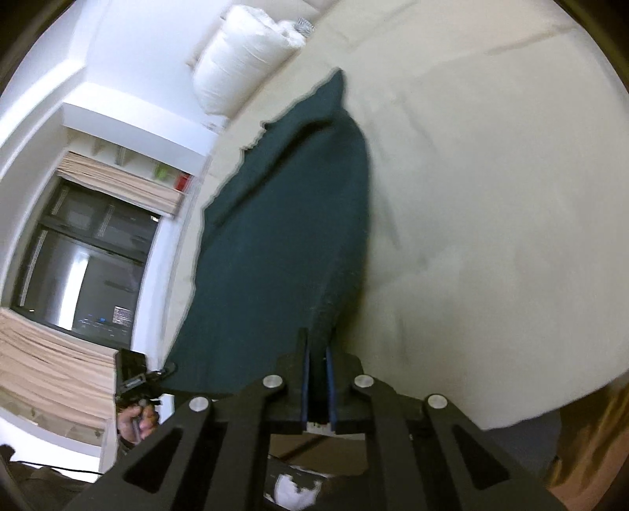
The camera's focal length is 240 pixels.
Q1. What is the distance between the camera and point 404,405? Tell me briefly.
A1. Roughly 6.9 cm.

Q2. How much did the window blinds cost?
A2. I can't tell what the blinds cost from a photo.

Q3. What's the distance from my viewpoint to point 494,192? Tell me briefly.
A3. About 11.2 cm from the camera.

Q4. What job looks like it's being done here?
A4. It looks like someone is using grippers to spread out or fold a dark green piece of fabric on a bed.

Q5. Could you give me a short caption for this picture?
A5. A gripper holds the edge of a dark green cloth over a beige bed, with a window off to the side.

Q6. From where the camera stands, is point 447,381 or point 148,186 closer? Tell me briefly.
A6. Looks like point 447,381.

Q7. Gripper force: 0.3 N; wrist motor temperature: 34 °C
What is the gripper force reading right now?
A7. 0.3 N

Q8. Compare the depth of point 382,110 and the bed located at 491,197; which is closer to the camera? Tell me briefly.
A8. It looks like the bed located at 491,197 is nearer.

